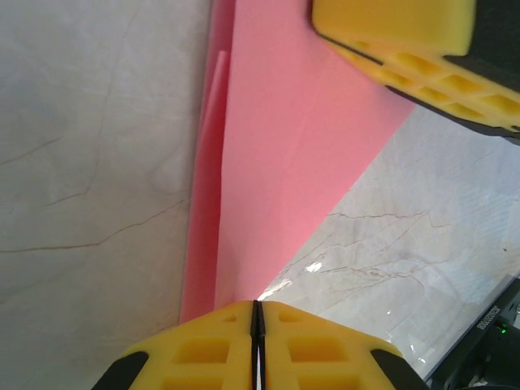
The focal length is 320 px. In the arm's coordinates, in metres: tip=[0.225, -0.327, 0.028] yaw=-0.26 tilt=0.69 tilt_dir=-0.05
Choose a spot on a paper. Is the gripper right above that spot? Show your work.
Paper: at (284, 162)
Where the gripper would land: (239, 301)
Gap right in the image ≈ 0.017 m
Gap up in the image ≈ 0.042 m
Image right, in the arm's axes = (cos(yaw), sin(yaw)) = (cos(-0.26), sin(-0.26)) = (0.966, -0.257)
Image up, in the arm's axes = (-sin(yaw), cos(yaw)) = (0.257, 0.966)
Move = gap right × image right + gap up × image up = 0.017 × (0.966, -0.257) + 0.042 × (0.257, 0.966) = (0.027, 0.036) m
New position = tip + move = (0.225, -0.327) + (0.027, 0.036) = (0.252, -0.291) m
Distance to move = √(0.027² + 0.036²) = 0.045 m
Lined up (within 0.02 m)? 0.045 ≥ 0.02, so no
